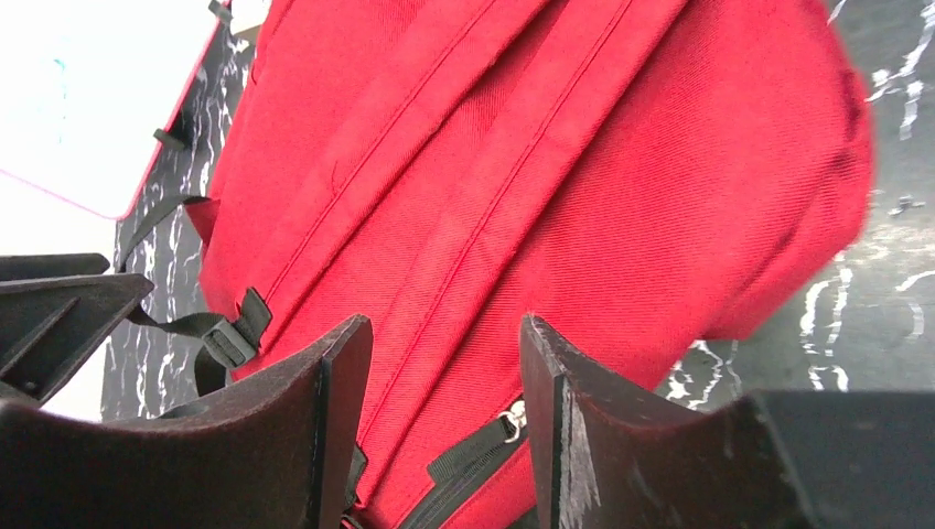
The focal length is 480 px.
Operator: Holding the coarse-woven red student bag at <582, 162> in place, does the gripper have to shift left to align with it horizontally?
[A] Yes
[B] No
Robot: [B]
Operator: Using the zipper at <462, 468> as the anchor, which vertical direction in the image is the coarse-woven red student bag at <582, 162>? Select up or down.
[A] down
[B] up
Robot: [B]
